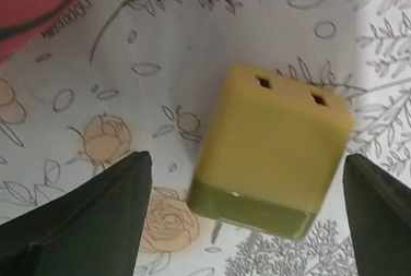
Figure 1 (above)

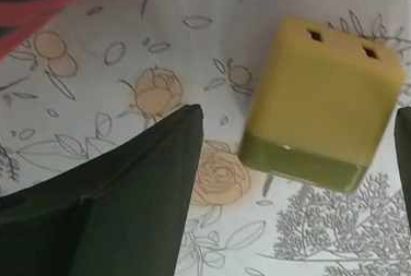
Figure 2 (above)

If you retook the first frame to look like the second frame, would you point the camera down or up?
down
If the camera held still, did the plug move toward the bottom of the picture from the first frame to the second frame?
no
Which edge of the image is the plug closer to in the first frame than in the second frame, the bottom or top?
bottom
